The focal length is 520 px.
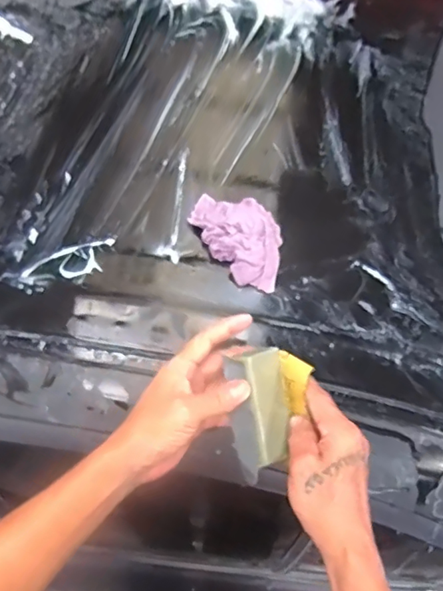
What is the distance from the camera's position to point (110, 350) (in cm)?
59.4

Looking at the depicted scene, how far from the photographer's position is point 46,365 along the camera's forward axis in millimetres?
574

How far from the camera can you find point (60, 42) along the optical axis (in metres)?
0.74

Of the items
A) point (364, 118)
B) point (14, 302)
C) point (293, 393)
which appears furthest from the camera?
point (364, 118)

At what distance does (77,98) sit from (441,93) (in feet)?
1.57

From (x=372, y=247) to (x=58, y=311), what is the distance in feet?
1.24

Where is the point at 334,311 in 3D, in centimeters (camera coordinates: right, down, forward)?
(13.1, 2.2, 61.1)

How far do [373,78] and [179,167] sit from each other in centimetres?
29.7

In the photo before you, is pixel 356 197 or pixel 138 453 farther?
pixel 356 197

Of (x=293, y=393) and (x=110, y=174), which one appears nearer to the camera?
(x=293, y=393)

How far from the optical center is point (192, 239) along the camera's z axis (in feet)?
2.06

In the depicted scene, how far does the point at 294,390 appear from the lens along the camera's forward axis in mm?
465

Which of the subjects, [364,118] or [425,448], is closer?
[425,448]

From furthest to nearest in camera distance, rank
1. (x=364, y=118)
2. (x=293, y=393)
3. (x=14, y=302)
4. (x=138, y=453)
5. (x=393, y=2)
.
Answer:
(x=393, y=2)
(x=364, y=118)
(x=14, y=302)
(x=293, y=393)
(x=138, y=453)

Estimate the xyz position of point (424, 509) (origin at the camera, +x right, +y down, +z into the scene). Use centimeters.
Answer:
(24.7, 26.2, 60.9)

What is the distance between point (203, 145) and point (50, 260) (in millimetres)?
237

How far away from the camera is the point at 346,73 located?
0.75m

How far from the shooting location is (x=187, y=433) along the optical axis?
420 mm

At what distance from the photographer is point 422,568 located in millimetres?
751

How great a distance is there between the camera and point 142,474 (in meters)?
0.42

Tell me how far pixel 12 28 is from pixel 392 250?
573mm

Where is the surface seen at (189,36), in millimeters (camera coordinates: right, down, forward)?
(-44, -336, 756)

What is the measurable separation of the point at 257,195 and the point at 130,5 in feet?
1.10
